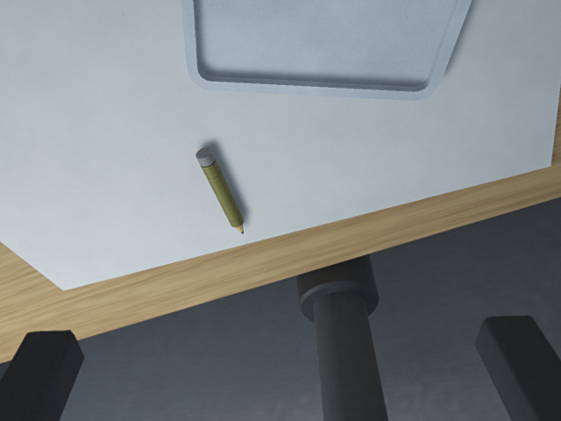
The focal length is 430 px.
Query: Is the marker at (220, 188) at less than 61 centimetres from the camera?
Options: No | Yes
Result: Yes
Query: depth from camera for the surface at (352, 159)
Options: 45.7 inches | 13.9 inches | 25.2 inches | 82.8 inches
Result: 13.9 inches
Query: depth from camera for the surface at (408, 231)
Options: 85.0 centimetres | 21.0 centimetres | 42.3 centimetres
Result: 42.3 centimetres
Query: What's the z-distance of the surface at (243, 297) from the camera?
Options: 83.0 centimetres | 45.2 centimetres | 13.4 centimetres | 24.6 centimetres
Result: 83.0 centimetres
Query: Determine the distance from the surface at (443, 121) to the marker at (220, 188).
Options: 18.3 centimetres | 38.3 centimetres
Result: 18.3 centimetres
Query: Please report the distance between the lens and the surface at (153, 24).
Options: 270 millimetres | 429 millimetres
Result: 270 millimetres
